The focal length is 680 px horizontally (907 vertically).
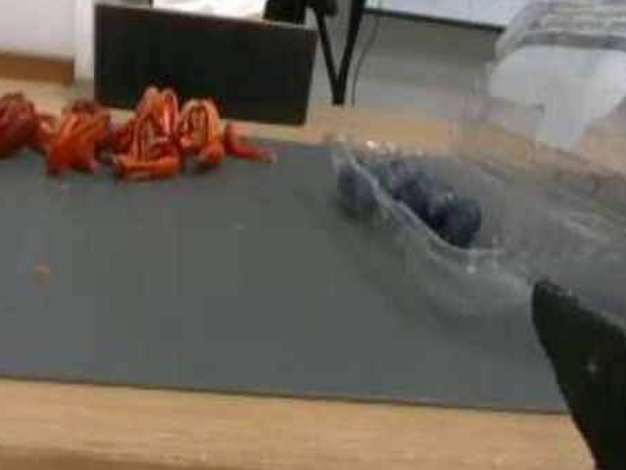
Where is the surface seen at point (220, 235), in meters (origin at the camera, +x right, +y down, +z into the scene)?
(-0.055, 0.000, 0.388)

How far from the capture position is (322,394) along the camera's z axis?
255 mm

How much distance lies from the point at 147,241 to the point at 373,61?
114.91 inches

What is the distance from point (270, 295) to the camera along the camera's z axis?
326mm

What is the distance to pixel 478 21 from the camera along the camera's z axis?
286.5 centimetres

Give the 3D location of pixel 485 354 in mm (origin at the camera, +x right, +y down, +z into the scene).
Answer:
(73, 40, 310)

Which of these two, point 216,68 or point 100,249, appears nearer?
point 100,249

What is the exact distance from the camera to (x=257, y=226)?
0.414m

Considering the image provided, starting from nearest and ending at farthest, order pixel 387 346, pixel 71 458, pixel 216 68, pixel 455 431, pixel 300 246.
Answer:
pixel 71 458 < pixel 455 431 < pixel 387 346 < pixel 300 246 < pixel 216 68

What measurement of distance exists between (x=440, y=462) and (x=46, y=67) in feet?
2.183

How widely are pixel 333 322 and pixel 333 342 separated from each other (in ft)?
0.058

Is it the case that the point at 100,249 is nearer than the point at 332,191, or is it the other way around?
the point at 100,249

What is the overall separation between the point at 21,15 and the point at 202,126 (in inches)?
13.55

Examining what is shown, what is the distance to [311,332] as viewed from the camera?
301 mm

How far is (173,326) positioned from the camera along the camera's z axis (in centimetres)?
28.0

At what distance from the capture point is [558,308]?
124 mm

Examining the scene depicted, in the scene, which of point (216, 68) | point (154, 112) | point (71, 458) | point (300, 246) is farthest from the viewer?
point (216, 68)

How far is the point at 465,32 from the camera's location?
326.8cm

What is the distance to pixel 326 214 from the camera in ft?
1.484

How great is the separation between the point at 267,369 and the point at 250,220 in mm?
166

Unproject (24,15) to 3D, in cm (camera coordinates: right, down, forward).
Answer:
(-33.7, -19.4, 74.7)

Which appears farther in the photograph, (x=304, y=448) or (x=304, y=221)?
(x=304, y=221)

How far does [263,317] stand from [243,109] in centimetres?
42.7
